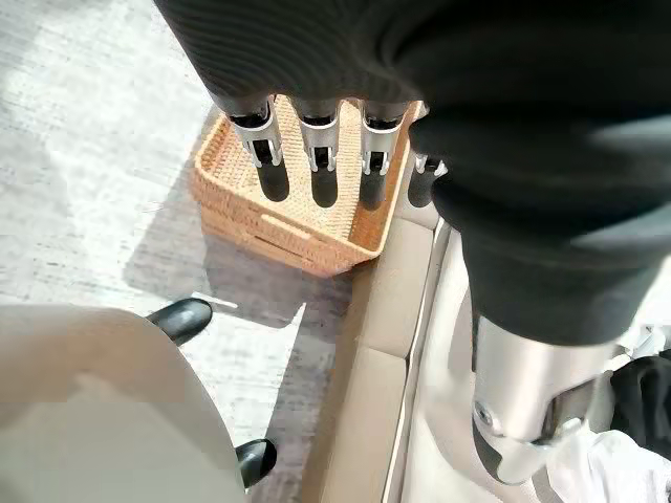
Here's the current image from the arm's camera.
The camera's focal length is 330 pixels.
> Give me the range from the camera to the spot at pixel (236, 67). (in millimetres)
81
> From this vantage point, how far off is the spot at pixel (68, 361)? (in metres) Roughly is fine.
0.10
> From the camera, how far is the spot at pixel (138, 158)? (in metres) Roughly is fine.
0.58
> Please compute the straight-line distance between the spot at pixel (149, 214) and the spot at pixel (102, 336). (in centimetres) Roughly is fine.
53
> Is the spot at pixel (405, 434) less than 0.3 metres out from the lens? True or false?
false
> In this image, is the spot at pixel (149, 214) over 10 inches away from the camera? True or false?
true
